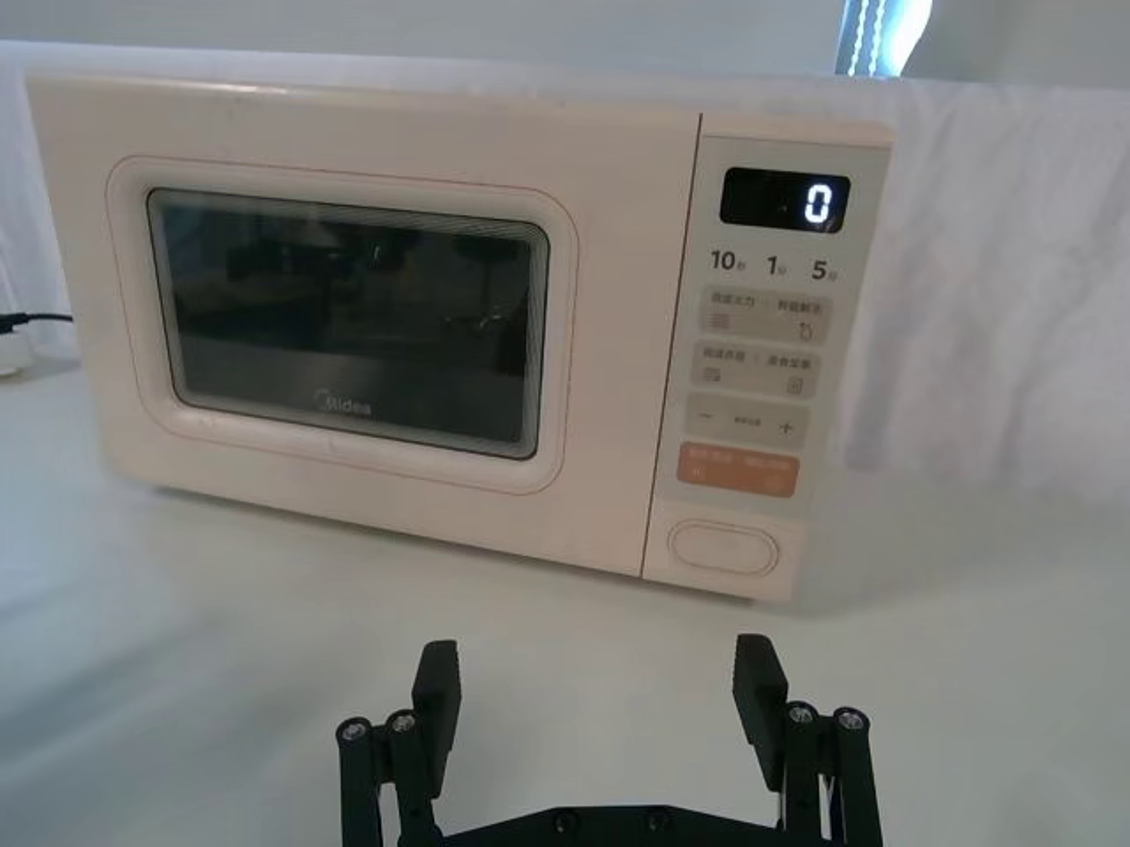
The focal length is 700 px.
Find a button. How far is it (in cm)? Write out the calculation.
Pixel: (724, 547)
Edge pixels: (667, 540), (777, 556)
Size in the image = sqrt((777 - 667)**2 + (556 - 540)**2) = 111 px
Real size ~ 5.8 cm
Distance from the camera = focal length * real size / size in the image = 700 * 5.8 / 111 = 36.6 cm
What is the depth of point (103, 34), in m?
0.740
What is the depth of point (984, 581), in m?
0.432
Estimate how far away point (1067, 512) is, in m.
0.525
